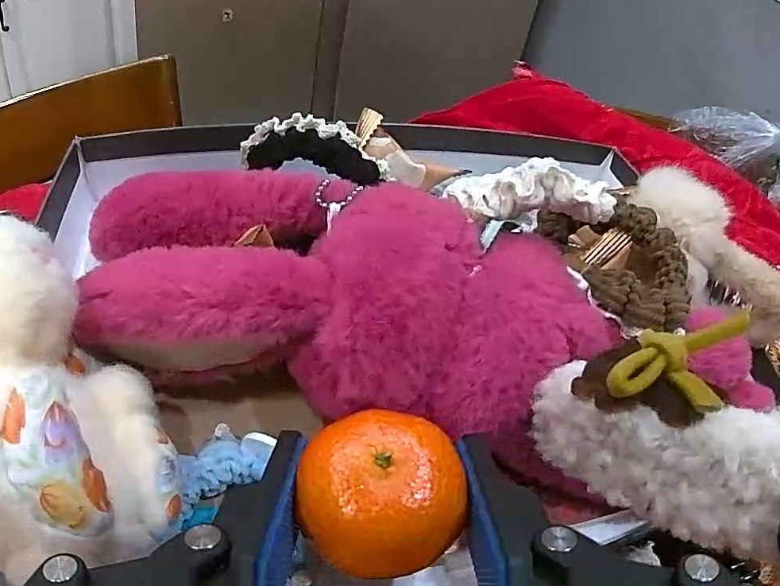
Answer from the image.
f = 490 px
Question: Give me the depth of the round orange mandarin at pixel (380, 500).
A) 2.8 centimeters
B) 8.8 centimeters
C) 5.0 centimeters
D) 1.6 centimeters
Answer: B

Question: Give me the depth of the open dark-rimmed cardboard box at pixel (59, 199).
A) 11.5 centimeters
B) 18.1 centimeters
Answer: B

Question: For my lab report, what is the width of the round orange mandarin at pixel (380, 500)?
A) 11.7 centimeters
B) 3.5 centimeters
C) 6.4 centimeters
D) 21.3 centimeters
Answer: B

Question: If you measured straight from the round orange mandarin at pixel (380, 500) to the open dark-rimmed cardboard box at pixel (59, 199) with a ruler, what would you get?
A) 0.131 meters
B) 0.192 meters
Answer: B

